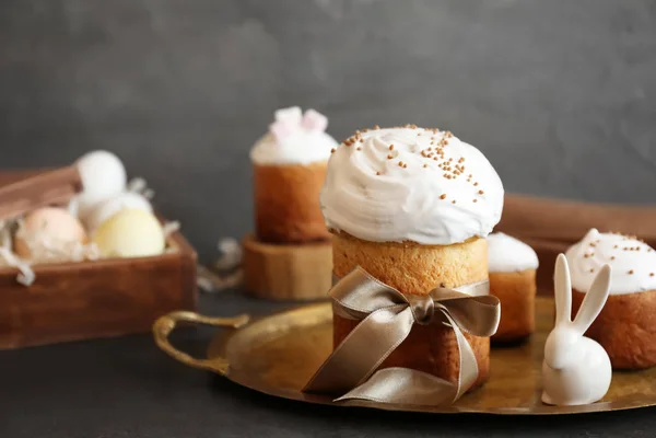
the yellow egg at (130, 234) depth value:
111.7 cm.
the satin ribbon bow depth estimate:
89.9 cm.
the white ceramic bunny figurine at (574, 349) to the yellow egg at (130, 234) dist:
36.2 cm.
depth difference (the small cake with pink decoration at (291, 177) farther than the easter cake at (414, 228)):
29.0 cm.
